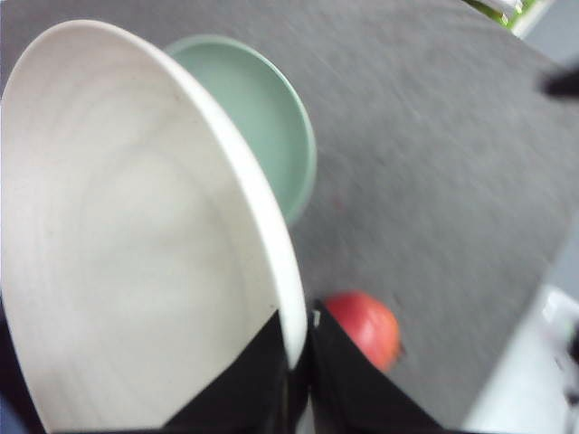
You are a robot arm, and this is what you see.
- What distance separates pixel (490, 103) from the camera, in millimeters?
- 611 millimeters.
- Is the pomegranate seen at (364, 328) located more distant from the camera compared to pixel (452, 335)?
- No.
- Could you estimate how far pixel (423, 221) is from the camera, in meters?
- 0.510 meters.
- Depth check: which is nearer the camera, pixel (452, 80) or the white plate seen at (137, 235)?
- The white plate seen at (137, 235).
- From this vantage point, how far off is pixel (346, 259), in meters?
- 0.474 meters.
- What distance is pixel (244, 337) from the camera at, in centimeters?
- 14.7 centimeters.
